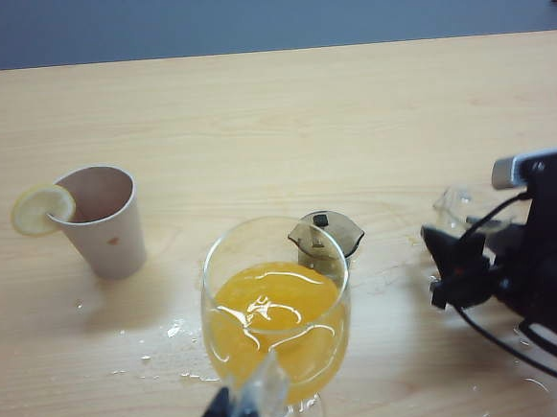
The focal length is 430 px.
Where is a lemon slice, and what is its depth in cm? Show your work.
Position in the image: (42, 207)
Edges: (17, 231), (65, 189)
Apparent size = sqrt((65 - 17)^2 + (231 - 189)^2) = 64 px
Real size ≈ 5.0 cm
Distance from the camera = focal length * real size / apparent size = 430 * 5.0 / 64 = 33.6 cm
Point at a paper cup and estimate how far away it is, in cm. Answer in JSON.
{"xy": [105, 220], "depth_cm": 36.0}
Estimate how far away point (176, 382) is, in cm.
36.4
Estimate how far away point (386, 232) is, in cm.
47.1
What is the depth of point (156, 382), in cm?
36.5
